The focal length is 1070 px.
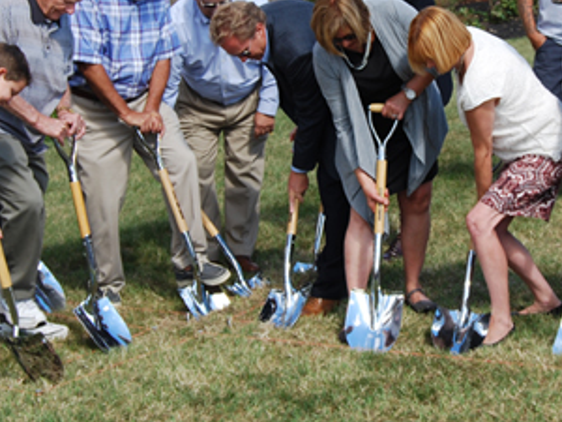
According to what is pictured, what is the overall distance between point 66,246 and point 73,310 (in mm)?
1933

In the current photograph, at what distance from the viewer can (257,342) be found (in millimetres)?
5102

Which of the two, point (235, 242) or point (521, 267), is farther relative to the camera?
point (235, 242)

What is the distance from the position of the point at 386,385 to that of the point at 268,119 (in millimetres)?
2216

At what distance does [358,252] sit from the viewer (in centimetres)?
520

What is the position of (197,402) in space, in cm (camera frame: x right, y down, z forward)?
(-34, 79, 448)

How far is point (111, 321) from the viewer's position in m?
5.26

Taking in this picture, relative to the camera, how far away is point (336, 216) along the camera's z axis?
5446 mm

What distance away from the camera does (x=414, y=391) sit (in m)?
4.34

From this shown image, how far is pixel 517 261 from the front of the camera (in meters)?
4.94

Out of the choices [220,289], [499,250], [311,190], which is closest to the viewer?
[499,250]

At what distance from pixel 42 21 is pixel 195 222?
1.36 meters

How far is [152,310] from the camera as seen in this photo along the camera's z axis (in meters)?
5.91

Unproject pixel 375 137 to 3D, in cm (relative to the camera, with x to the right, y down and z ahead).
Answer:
(44, -34, 491)

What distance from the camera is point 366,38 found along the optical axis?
15.3ft

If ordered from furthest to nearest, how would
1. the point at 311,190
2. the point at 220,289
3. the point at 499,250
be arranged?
the point at 311,190 → the point at 220,289 → the point at 499,250

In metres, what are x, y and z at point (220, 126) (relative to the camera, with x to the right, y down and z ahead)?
(-0.35, -0.49, 6.28)

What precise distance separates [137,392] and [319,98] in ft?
5.33

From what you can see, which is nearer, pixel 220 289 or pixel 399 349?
pixel 399 349

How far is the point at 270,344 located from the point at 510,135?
149 cm

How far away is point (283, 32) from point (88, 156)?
127 centimetres

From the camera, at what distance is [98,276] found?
5.70 meters

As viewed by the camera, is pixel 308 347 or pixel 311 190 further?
pixel 311 190
